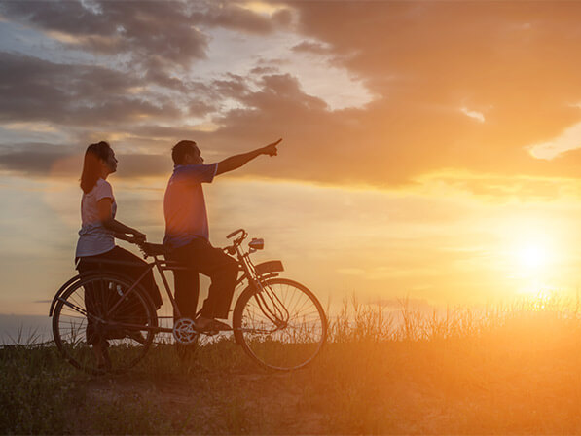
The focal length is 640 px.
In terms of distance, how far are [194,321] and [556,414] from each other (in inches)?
181

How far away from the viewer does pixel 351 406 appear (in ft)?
23.5

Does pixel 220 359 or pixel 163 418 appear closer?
pixel 163 418

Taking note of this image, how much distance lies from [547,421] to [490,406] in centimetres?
65

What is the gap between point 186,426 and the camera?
6769 millimetres

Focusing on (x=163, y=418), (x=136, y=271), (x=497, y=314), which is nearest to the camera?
(x=163, y=418)

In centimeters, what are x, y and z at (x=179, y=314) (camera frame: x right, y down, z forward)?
(-140, 122, 806)

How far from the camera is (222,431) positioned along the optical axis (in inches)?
269

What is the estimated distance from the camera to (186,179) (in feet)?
25.6

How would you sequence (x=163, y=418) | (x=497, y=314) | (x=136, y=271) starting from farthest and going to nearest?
1. (x=497, y=314)
2. (x=136, y=271)
3. (x=163, y=418)

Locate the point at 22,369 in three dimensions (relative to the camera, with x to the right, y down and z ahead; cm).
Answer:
(-328, 186, 783)

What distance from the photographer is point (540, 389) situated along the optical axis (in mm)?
8552

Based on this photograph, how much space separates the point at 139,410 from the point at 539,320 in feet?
27.4

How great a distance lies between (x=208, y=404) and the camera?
7.42 metres

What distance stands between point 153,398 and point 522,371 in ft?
17.3

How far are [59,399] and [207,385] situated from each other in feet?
5.68

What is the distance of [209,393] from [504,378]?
4.17 m

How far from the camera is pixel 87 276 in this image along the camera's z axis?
801 centimetres

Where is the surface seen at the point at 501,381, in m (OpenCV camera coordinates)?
(2.91, 2.25, 8.83)

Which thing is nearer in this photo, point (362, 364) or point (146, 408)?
point (146, 408)

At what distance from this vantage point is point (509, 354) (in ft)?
32.4

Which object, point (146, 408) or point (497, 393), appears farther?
point (497, 393)

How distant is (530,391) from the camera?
839 cm
